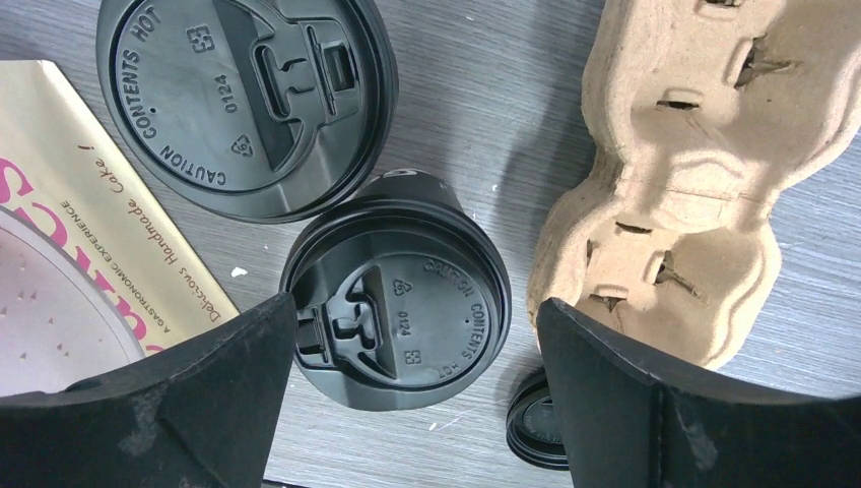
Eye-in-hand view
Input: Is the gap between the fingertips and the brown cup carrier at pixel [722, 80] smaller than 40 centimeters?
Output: yes
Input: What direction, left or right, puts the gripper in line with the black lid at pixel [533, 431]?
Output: right
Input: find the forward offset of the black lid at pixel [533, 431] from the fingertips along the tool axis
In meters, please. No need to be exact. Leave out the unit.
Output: 0.02
